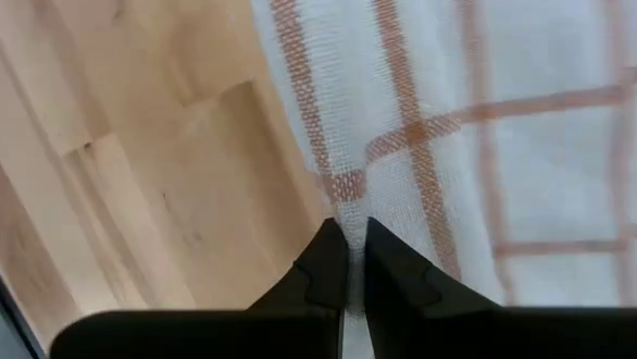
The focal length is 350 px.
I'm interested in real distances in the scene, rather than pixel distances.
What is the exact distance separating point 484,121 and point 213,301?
181mm

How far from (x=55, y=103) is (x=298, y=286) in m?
0.213

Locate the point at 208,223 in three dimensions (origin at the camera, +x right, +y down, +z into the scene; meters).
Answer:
(-0.063, 0.025, 0.201)

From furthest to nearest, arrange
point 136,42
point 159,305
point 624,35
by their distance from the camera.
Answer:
point 159,305 > point 136,42 > point 624,35

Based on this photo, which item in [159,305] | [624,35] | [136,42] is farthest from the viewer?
[159,305]

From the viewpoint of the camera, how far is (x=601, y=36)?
0.450 feet

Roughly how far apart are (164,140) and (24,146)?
0.328 ft

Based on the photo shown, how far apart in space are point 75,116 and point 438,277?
21.8cm

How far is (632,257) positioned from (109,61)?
27.4cm

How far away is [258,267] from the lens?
0.202 meters

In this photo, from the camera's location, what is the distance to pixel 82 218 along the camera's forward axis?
0.723ft

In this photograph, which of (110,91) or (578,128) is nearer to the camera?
(578,128)

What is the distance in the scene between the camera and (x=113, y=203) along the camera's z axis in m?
0.212

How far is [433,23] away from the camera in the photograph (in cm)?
14.1

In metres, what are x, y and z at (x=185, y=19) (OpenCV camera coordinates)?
(-0.066, -0.079, 0.172)

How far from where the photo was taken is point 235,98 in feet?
0.582

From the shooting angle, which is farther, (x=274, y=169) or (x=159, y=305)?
(x=159, y=305)

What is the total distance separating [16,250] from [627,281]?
36.0cm

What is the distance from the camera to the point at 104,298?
9.26 inches

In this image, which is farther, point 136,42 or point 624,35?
point 136,42

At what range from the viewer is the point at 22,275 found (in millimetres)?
247

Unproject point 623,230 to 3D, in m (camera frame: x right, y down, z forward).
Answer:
(0.136, 0.023, 0.155)

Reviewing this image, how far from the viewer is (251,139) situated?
0.181m
